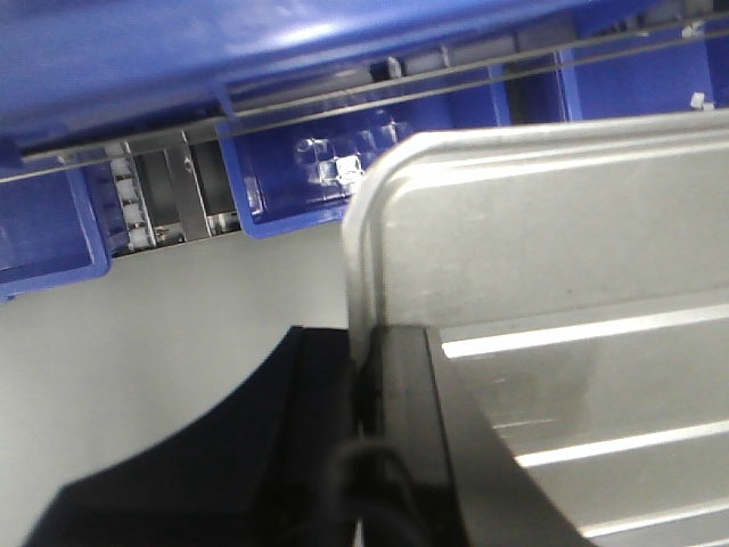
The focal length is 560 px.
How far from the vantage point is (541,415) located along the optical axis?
0.510 feet

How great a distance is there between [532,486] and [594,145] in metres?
0.088

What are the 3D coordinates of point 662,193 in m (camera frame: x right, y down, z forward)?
(0.074, -0.013, 0.136)

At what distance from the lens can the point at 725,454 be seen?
0.170m

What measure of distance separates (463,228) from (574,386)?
6.0 cm

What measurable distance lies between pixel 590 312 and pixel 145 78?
0.118 meters

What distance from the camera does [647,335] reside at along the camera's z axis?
0.148 meters

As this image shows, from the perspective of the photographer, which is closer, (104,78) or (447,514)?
(447,514)

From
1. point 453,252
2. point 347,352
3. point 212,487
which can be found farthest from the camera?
point 453,252

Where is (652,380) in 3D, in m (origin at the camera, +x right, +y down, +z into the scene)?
(0.083, 0.036, 0.157)

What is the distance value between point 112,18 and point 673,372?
0.164m

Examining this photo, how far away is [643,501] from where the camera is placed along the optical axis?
17.4cm

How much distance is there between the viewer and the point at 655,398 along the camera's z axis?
0.162 meters

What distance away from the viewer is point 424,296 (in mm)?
131

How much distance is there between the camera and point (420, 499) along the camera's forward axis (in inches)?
2.65

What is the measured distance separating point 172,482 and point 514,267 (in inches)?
3.72

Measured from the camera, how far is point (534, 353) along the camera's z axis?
0.143 metres

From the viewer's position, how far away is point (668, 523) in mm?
180

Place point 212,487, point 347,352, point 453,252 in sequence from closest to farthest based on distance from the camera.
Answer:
point 212,487
point 347,352
point 453,252

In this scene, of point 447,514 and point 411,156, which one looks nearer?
point 447,514

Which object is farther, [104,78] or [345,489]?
[104,78]

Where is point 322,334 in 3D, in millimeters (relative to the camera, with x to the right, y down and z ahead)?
(-6, 17, 113)

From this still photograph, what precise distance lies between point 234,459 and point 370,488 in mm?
18
